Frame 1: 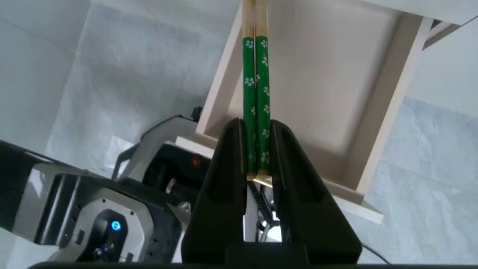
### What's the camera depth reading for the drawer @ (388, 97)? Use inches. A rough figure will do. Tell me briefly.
About 17 in from the camera.

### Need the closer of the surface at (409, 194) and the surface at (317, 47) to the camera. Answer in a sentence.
It's the surface at (317, 47).

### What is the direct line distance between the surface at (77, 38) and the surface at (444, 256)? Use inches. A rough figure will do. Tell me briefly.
Close to 67 in.

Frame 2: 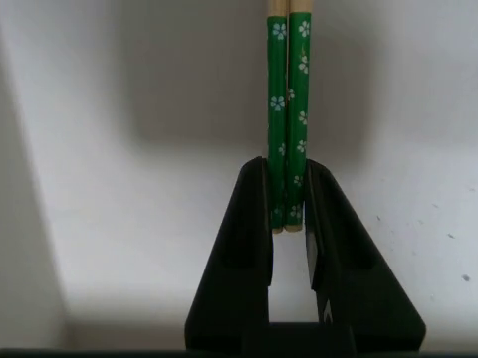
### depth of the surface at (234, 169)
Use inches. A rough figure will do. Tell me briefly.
About 6 in.

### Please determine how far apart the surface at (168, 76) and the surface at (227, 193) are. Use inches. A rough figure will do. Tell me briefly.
About 2 in.

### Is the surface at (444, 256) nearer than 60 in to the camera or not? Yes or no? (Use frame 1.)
Yes.

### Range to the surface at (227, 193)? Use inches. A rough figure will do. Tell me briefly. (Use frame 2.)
6 in from the camera.

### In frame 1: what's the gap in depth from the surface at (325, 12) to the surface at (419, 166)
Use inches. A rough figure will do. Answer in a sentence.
The surface at (419, 166) sits 11 in further back.

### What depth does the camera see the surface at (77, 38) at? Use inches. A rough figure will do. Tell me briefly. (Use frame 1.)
Depth: 43 in.

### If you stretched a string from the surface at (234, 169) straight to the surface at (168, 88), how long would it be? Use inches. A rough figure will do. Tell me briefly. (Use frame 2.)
Roughly 2 in.

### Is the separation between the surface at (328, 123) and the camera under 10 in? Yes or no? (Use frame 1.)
No.

